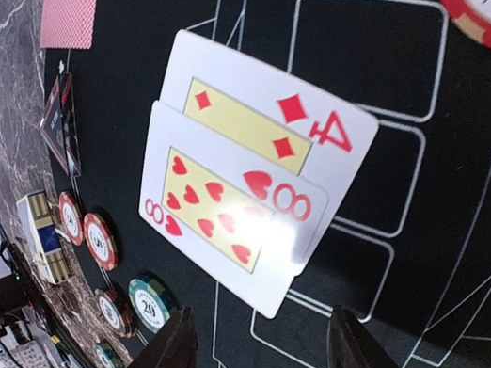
Which of the green chip seen at x=153, y=305 or the card seen at x=235, y=211 does not have the other one to its left, from the camera's view?
the green chip
If you cut the photo vertically between the green chip seen at x=153, y=305 and the card seen at x=235, y=211, would the card seen at x=235, y=211 be on the left-hand piece?
no
